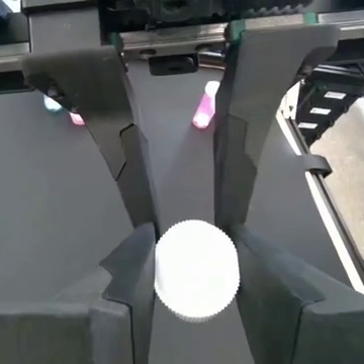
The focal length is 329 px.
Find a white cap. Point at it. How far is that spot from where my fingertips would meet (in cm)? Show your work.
Where the fingertips would meet: at (192, 242), depth: about 11.0 cm
White cap: at (197, 270), depth: about 9.3 cm
Ahead = object depth - fingertip depth = 9.3 - 11.0 = -1.7 cm
Right of the fingertips: about 0.0 cm
Down from the fingertips: about 0.5 cm
Straight-line distance = sqrt(ahead^2 + right^2 + down^2) = sqrt((-1.7)^2 + 0.0^2 + 0.5^2) = 1.8 cm
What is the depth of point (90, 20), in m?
0.097
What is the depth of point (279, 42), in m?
0.100
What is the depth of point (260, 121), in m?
0.108
